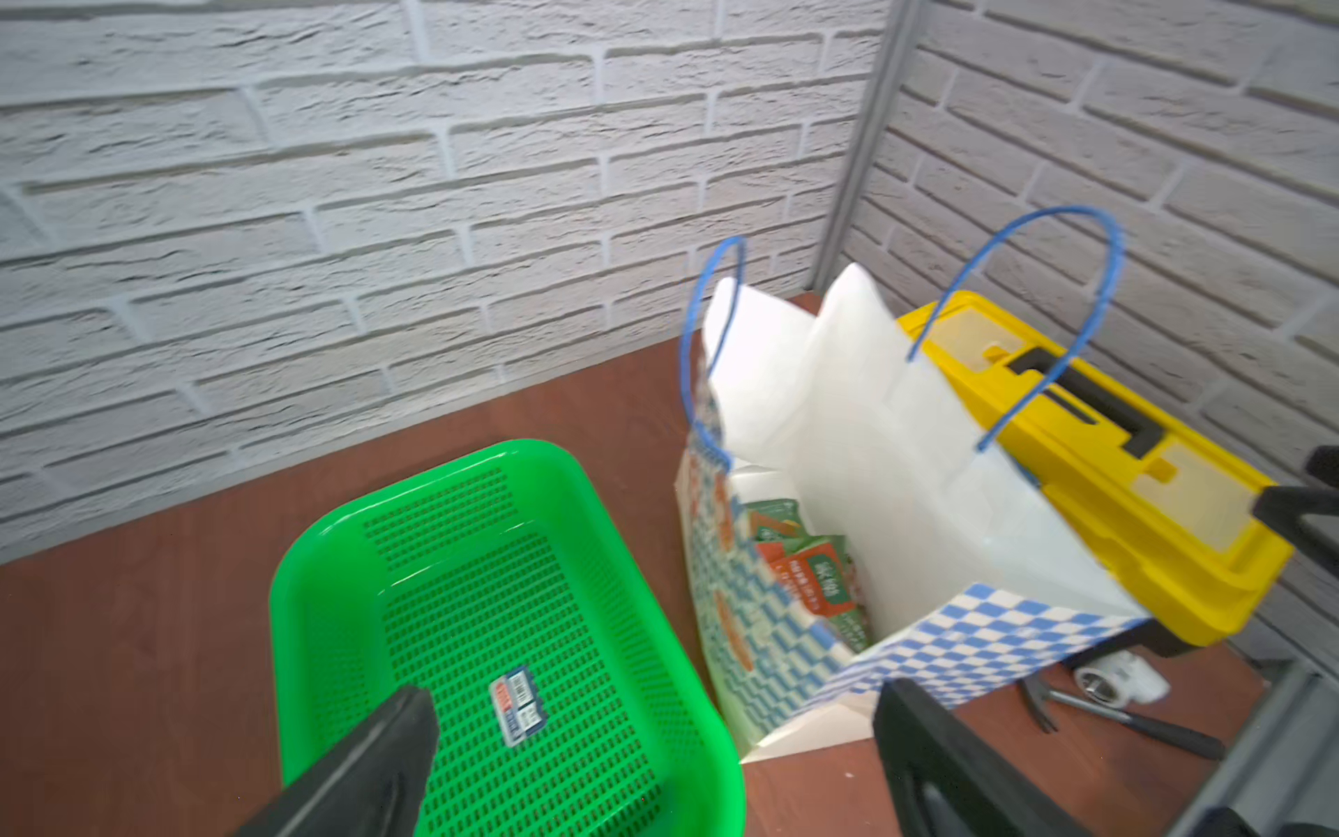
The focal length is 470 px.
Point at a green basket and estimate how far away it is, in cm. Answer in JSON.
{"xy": [471, 573], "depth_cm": 47.6}
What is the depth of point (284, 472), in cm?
54.4
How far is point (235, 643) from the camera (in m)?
0.43
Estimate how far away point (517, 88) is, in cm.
46.7
